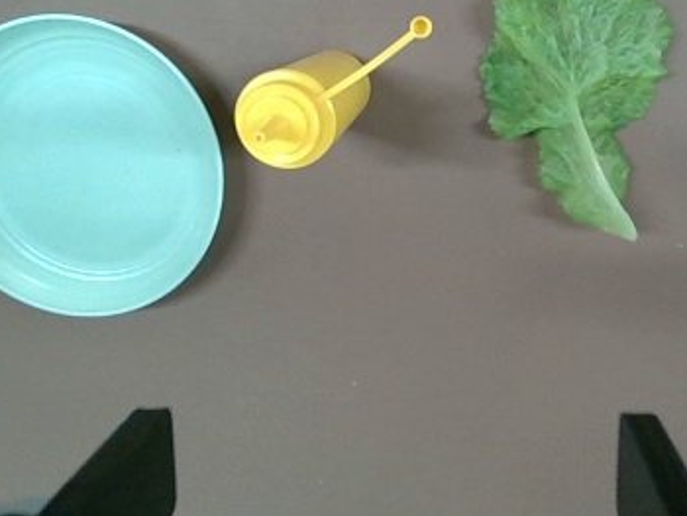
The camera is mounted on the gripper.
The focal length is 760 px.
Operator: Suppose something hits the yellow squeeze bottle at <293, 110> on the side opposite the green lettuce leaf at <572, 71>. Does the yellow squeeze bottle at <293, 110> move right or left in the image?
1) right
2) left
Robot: 1)
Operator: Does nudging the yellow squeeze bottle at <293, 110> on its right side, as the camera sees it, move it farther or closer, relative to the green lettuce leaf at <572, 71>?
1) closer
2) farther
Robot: 2)
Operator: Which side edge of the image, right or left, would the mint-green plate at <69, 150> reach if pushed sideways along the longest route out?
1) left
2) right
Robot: 2)
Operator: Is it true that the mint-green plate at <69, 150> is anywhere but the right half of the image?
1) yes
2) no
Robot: 1)
